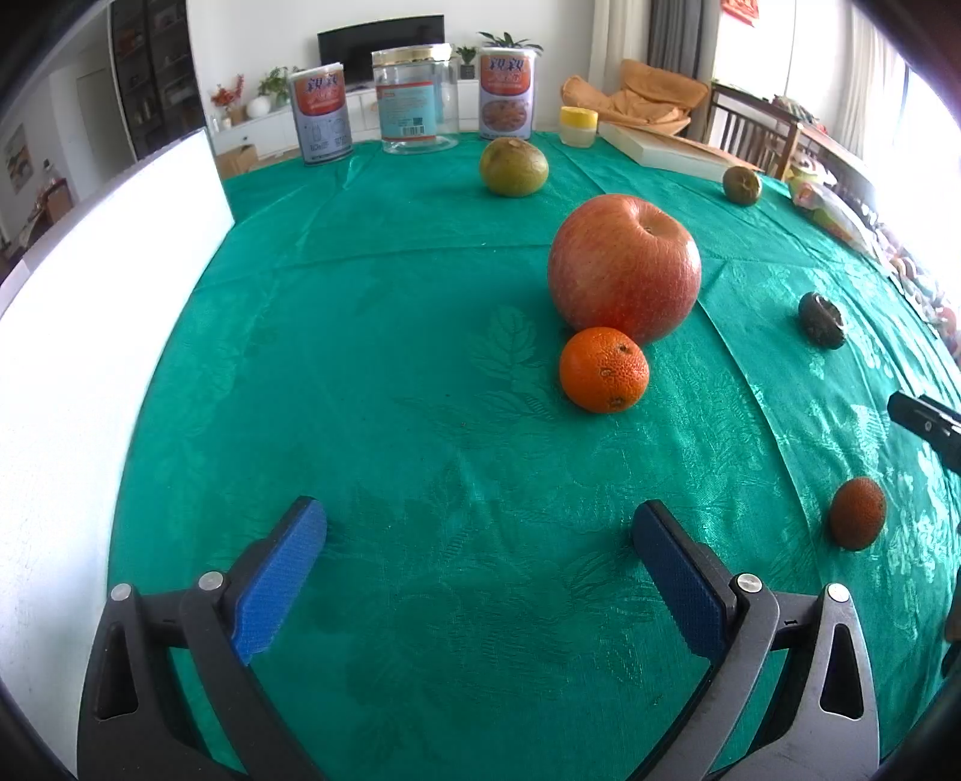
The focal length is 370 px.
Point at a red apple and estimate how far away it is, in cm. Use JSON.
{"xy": [625, 265], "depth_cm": 12.1}
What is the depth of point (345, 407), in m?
0.14
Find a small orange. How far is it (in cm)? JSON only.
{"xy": [604, 370], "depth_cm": 12.1}
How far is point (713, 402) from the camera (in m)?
0.14
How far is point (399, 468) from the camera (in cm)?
12.4
